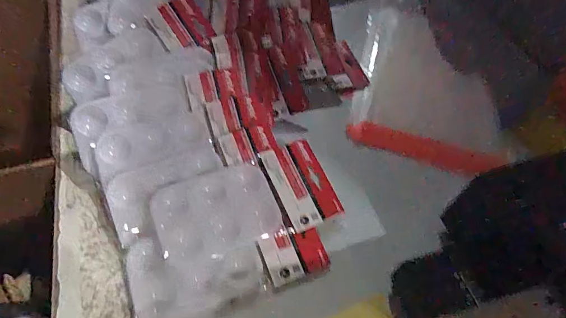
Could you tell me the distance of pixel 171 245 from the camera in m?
0.373

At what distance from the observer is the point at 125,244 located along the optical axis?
1.224 ft

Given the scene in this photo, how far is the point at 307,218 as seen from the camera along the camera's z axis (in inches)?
15.76

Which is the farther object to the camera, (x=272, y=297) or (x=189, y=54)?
(x=189, y=54)

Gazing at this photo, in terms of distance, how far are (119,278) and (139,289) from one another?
0.024 m

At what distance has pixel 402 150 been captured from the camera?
486 mm

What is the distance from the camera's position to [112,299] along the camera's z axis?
1.158ft

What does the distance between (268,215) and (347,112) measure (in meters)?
0.202

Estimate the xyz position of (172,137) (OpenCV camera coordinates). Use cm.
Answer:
(-12.5, -2.4, 41.5)

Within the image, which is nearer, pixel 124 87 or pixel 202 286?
pixel 202 286

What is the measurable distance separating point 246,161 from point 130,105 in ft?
0.483

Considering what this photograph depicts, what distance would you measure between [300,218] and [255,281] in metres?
0.081

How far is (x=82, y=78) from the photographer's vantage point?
45.3 cm

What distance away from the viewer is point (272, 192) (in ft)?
1.324

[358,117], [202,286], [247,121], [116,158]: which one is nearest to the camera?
[202,286]

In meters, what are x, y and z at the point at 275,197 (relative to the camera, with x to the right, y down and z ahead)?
(-0.008, 0.043, 0.404)

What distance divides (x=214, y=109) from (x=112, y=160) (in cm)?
12.7

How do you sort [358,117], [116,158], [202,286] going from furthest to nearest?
[358,117], [116,158], [202,286]

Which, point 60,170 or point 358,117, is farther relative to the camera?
point 358,117

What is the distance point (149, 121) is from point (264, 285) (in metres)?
0.223

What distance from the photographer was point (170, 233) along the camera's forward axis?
0.376 metres

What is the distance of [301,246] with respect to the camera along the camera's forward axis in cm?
38.7

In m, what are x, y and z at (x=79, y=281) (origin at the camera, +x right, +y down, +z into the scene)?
(-0.200, 0.121, 0.360)
